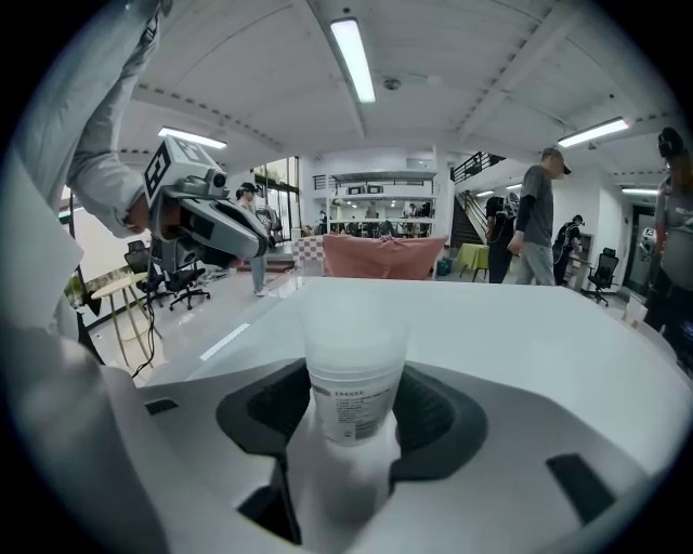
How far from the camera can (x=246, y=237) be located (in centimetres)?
14.4

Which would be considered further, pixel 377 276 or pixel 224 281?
pixel 224 281

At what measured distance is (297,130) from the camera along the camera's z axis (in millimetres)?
2693

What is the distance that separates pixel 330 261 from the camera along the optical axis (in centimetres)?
86.3

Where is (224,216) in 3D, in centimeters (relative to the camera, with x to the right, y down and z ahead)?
(-12.9, -6.5, 14.1)

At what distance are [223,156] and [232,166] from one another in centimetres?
66.2

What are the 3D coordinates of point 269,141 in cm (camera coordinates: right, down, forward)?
(-186.5, -319.8, 292.2)

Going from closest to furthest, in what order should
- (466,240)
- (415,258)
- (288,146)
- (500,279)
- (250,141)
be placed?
(415,258)
(500,279)
(250,141)
(288,146)
(466,240)

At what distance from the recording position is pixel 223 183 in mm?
174

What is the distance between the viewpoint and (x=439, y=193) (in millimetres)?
2845

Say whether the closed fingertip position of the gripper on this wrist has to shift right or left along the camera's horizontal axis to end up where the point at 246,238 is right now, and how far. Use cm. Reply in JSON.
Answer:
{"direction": "left", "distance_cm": 9.5}

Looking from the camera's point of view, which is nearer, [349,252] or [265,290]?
[349,252]

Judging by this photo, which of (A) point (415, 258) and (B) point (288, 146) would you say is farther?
(B) point (288, 146)

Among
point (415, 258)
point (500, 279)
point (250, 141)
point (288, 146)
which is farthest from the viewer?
point (288, 146)

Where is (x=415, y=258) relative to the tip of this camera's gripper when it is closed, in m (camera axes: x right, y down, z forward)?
(0.319, -0.156, 0.649)

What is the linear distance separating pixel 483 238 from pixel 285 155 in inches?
269.94

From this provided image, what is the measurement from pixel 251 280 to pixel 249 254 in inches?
145.05

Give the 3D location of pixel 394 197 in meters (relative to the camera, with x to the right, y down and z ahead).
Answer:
(0.809, -1.486, 2.755)

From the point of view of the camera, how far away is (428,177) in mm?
2741

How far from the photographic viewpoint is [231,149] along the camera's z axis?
290.9 cm

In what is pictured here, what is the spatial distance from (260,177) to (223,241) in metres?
7.576

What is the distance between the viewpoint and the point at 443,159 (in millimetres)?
2697

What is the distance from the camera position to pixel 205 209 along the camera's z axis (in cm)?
13.2

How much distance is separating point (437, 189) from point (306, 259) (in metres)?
2.840

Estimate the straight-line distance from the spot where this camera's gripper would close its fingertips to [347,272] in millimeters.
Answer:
751

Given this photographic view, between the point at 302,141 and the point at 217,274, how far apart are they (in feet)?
12.892
